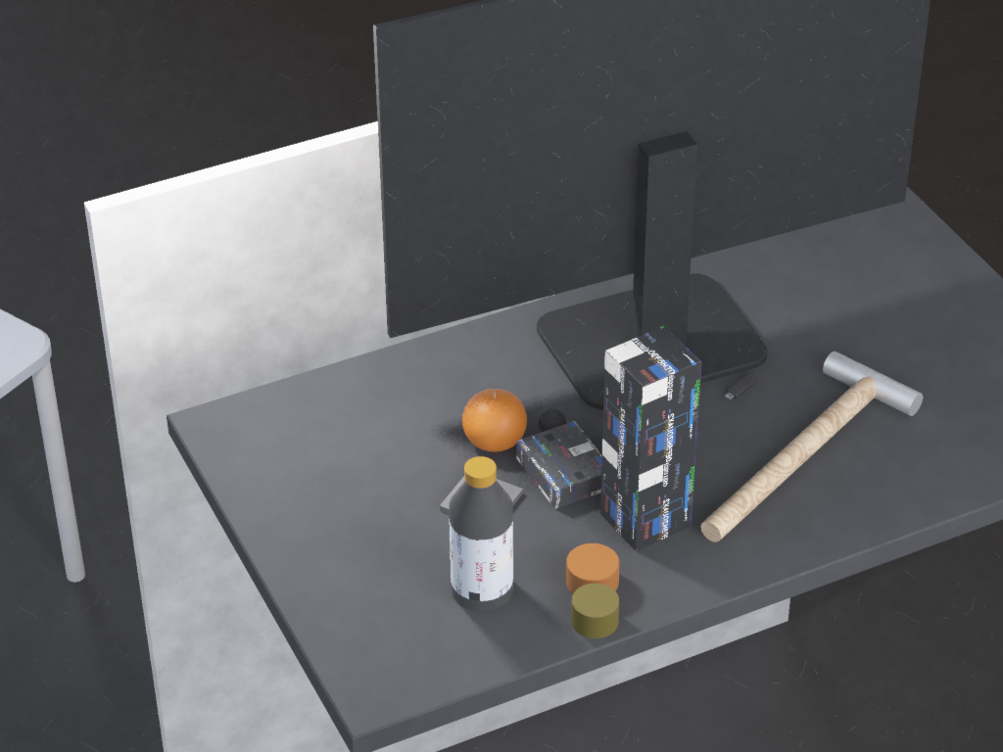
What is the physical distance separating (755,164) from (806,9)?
0.186m

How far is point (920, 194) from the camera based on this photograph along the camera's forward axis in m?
4.438

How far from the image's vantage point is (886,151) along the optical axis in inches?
104.35

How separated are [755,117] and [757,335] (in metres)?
0.268

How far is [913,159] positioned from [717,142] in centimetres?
205.5

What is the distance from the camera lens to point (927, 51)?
188.85 inches

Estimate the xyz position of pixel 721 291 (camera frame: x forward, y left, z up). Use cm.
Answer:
(274.8, -24.8, 9.6)

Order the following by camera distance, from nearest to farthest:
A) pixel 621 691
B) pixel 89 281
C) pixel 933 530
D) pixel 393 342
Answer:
pixel 933 530, pixel 393 342, pixel 621 691, pixel 89 281

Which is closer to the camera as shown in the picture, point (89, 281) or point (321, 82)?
point (89, 281)

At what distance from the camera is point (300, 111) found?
183.14 inches

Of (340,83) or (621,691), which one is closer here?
(621,691)

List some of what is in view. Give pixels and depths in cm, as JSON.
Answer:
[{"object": "monitor", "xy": [629, 156], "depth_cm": 250.9}, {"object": "ball", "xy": [550, 419], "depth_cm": 256.0}]

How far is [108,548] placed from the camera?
3.754m

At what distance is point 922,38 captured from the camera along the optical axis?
2569 millimetres

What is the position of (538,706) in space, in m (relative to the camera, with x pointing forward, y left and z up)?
(3.484, -0.053, -0.473)

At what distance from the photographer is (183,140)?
458.0 centimetres

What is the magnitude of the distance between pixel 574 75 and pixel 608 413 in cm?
33.7

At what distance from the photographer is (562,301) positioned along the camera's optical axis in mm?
2752
